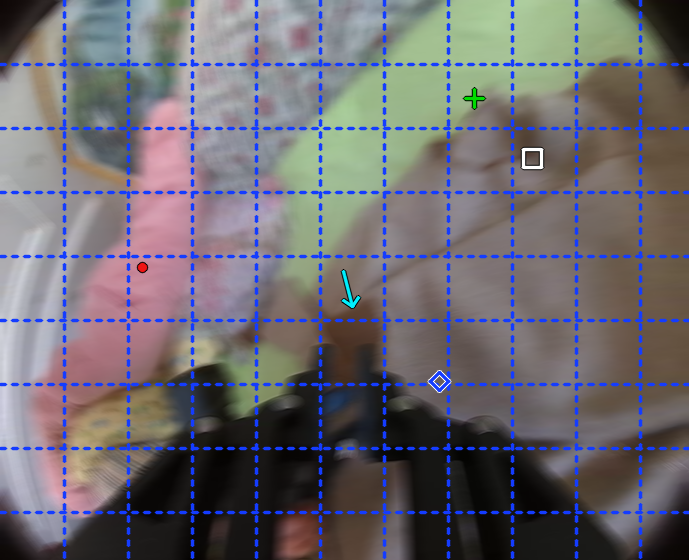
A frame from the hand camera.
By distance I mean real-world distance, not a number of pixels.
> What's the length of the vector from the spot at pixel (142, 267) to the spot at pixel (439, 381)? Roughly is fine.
In the real scene, the spot at pixel (142, 267) and the spot at pixel (439, 381) are separated by 67 cm, point to point.
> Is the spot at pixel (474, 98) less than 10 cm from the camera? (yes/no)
No.
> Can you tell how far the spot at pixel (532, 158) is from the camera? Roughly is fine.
From the lens, the spot at pixel (532, 158) is about 14 cm away.
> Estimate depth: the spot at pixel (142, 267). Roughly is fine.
The spot at pixel (142, 267) sits 52 cm from the camera.
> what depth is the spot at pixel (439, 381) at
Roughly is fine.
The spot at pixel (439, 381) appears at a camera distance of 15 cm.
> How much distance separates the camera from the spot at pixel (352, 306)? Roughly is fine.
The spot at pixel (352, 306) is at a depth of 25 cm.
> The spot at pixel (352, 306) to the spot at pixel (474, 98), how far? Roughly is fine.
The segment joining the spot at pixel (352, 306) and the spot at pixel (474, 98) has a length of 25 cm.
